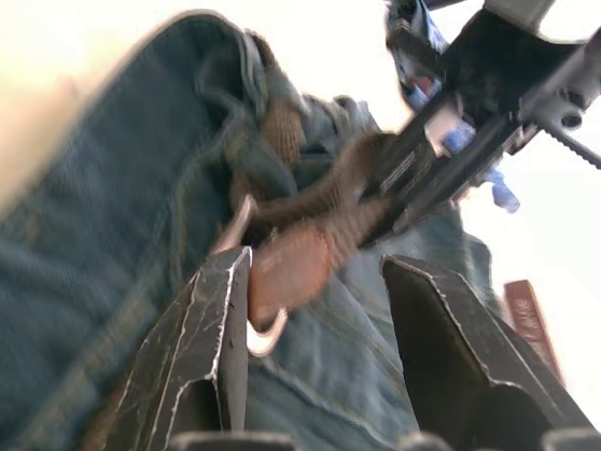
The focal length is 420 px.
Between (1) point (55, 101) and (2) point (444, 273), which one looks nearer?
(2) point (444, 273)

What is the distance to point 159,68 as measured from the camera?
0.491 feet

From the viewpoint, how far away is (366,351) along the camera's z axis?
199 mm

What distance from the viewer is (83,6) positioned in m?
0.166

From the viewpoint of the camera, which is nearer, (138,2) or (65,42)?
(65,42)

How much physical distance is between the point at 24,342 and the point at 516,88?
0.162m

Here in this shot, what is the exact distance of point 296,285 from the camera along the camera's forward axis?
0.131 m

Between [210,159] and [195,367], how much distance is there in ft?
0.331

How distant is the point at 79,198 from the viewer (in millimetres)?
115

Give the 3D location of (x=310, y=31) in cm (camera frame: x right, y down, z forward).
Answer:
(0.9, -17.4, 37.5)

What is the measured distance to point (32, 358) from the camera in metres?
0.091

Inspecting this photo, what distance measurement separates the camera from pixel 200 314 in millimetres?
69

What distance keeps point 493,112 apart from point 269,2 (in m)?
0.238

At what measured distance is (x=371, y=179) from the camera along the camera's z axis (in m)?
0.169

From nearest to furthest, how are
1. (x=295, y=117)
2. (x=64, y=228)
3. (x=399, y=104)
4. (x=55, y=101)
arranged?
(x=64, y=228) < (x=55, y=101) < (x=295, y=117) < (x=399, y=104)

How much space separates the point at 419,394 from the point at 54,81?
14.9 centimetres

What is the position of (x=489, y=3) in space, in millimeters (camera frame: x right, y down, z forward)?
(55, -65, 122)

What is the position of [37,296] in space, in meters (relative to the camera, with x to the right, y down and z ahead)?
(-0.061, 0.017, 0.097)

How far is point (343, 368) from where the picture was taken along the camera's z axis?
0.181 meters

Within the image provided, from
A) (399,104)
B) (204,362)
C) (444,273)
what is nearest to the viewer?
(204,362)

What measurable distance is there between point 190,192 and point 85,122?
38mm

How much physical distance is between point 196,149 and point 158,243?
4.1 cm

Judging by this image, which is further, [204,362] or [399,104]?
[399,104]
